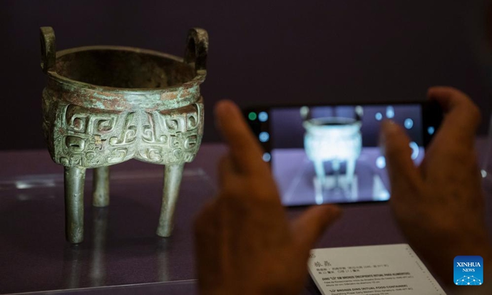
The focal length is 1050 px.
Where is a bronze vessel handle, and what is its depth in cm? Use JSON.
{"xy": [48, 48], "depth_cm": 104.5}
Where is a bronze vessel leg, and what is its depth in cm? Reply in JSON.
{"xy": [74, 203], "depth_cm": 104.9}
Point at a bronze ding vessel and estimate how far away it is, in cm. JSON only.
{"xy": [122, 117], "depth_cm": 101.2}
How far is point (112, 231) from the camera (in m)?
1.114
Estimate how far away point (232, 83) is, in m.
1.508
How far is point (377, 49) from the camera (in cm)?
153.2
